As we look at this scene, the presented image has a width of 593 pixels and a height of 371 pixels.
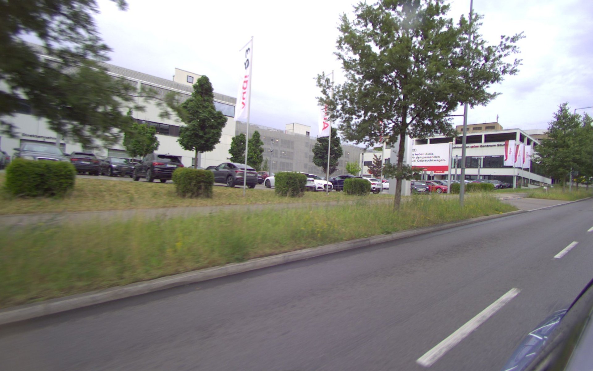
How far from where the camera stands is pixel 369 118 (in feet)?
38.6

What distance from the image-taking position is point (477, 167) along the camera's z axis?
66.8 m

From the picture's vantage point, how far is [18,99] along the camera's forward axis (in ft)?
15.7

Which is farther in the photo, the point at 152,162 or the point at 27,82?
the point at 152,162

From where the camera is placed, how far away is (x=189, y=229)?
251 inches

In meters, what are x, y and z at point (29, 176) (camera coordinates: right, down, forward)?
(-8.26, -0.15, 9.62)

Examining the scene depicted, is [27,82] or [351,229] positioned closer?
[27,82]

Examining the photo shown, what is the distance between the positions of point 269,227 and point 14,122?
5.02 m

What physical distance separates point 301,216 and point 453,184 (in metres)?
31.0

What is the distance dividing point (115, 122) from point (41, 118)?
53.0 inches

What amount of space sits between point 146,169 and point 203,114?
4703 millimetres

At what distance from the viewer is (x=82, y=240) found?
5.51m

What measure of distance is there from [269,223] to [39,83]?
194 inches

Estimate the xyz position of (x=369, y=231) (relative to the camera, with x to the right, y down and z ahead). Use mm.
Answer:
(2093, 1293, 8347)

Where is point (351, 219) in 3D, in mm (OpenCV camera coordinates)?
(1729, 1073, 9022)

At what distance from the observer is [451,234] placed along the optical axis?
9129 mm

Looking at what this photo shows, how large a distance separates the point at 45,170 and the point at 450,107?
48.5ft

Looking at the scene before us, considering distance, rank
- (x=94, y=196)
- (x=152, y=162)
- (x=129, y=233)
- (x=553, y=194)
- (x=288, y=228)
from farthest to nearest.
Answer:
(x=553, y=194) > (x=152, y=162) > (x=94, y=196) > (x=288, y=228) > (x=129, y=233)

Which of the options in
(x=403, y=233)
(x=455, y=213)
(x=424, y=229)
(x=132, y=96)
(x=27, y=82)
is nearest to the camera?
(x=27, y=82)

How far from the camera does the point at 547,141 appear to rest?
3711 cm

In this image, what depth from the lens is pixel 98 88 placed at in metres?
5.02

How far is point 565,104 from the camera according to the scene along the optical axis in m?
36.6

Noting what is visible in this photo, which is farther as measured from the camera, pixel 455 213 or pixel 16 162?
pixel 455 213
